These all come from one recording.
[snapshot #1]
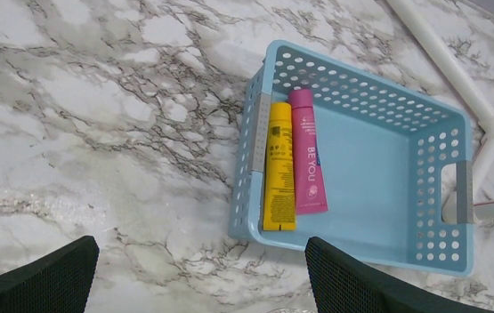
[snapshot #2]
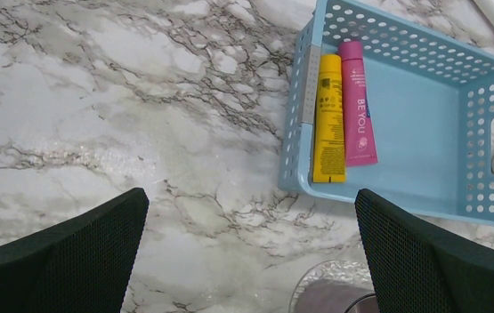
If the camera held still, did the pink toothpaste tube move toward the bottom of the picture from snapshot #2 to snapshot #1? yes
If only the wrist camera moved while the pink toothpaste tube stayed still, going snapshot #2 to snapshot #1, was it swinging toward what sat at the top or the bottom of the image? the top
